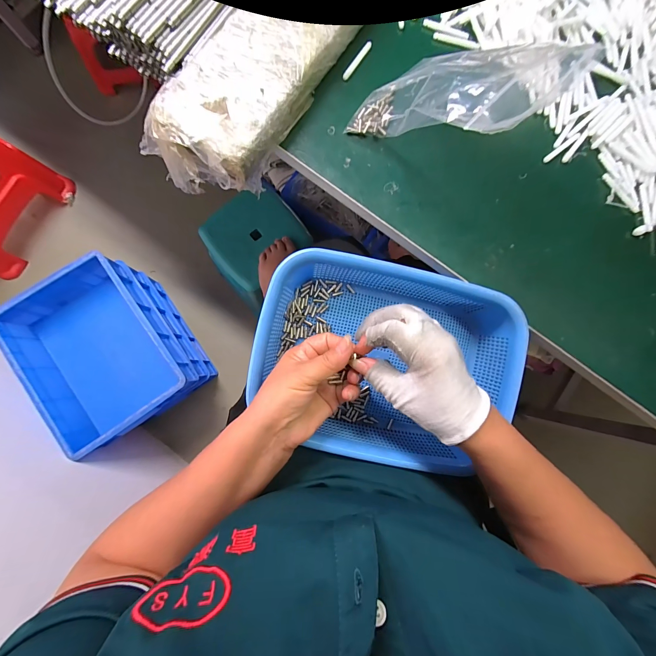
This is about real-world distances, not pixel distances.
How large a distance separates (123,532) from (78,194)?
1.263 meters

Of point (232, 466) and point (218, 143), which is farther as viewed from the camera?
point (218, 143)

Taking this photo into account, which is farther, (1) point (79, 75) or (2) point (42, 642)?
(1) point (79, 75)

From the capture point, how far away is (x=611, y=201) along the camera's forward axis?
36.2 centimetres

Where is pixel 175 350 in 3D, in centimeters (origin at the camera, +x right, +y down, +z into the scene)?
(-40.6, 6.0, 80.4)

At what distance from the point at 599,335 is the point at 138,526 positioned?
0.511 m

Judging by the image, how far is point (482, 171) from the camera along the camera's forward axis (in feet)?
1.190

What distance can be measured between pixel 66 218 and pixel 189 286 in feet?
1.566

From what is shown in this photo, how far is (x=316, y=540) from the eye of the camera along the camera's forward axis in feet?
0.593

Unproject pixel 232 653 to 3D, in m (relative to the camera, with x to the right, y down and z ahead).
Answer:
(-0.044, 0.152, 0.141)

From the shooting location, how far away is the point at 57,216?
107.0 centimetres

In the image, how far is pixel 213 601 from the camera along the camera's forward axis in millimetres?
161

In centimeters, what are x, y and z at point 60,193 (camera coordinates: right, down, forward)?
(-94.3, -47.5, 106.4)

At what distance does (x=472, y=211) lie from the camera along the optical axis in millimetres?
356

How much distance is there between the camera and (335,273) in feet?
1.257

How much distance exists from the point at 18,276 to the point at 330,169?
1.258m

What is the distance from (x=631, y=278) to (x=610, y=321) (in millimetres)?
63

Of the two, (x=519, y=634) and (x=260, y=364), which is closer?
(x=519, y=634)

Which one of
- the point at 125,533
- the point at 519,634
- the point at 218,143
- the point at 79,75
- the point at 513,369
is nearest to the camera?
the point at 519,634

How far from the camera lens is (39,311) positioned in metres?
0.783

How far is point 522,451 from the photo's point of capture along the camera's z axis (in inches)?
10.24

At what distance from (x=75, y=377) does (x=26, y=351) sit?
4.83 inches

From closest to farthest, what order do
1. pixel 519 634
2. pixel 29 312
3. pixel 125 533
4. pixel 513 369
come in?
pixel 519 634, pixel 125 533, pixel 513 369, pixel 29 312
